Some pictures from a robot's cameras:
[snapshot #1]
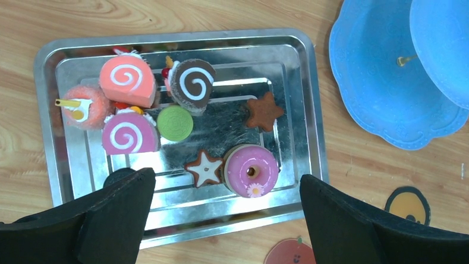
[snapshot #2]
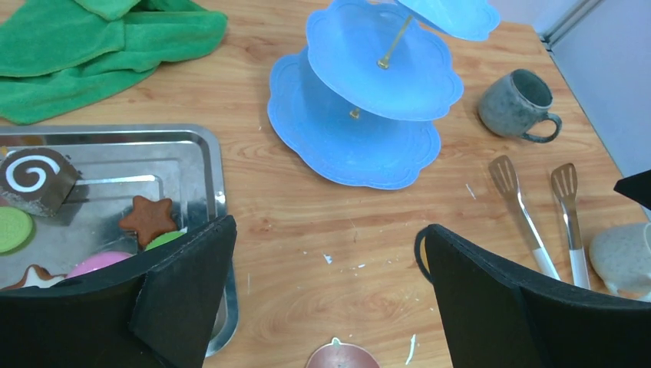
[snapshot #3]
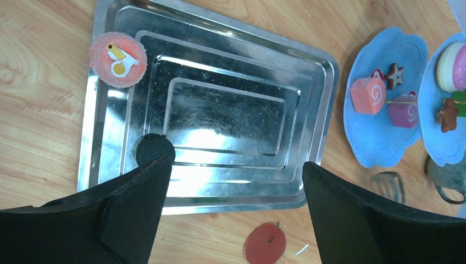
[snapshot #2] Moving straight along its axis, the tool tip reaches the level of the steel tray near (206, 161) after 19.0 cm.
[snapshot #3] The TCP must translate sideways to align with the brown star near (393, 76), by 29.0 cm right.
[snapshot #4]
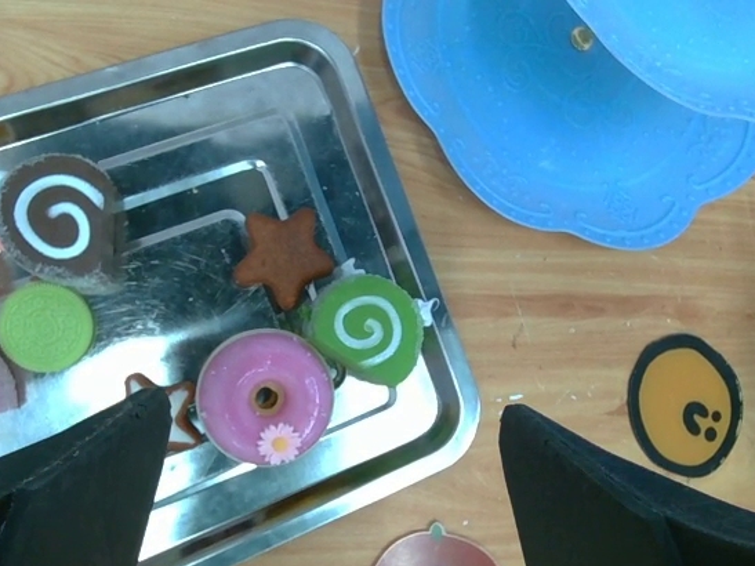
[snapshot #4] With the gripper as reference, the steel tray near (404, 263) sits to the right.
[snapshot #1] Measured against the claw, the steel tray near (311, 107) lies right.
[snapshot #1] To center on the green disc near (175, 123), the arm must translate left.
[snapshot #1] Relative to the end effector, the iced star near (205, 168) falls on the left.
